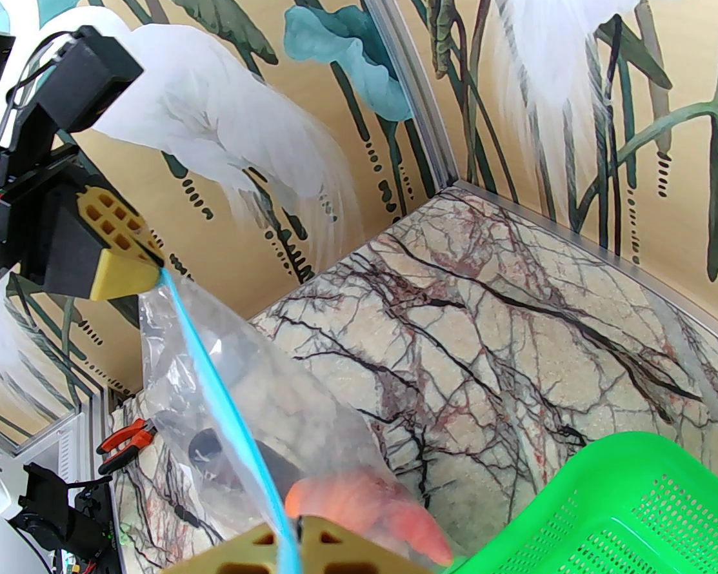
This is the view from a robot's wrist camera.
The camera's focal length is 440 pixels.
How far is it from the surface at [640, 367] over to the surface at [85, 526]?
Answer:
approx 65.1 centimetres
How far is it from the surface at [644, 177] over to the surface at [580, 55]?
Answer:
approx 14.8 centimetres
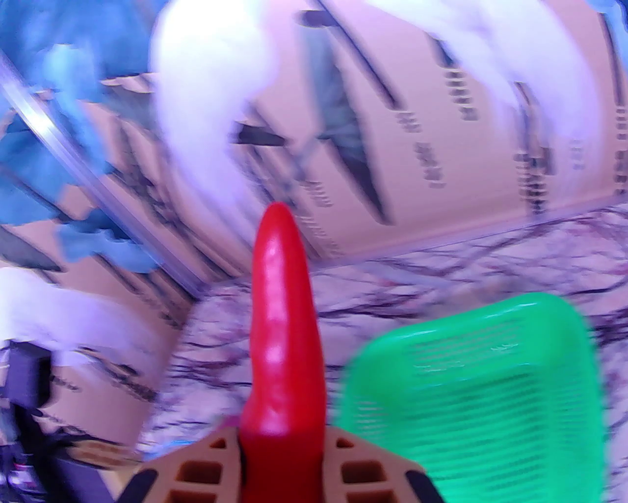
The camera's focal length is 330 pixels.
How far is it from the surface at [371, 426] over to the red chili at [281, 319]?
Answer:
approx 30.5 centimetres
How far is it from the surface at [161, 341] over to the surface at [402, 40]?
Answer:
approx 77.5 centimetres
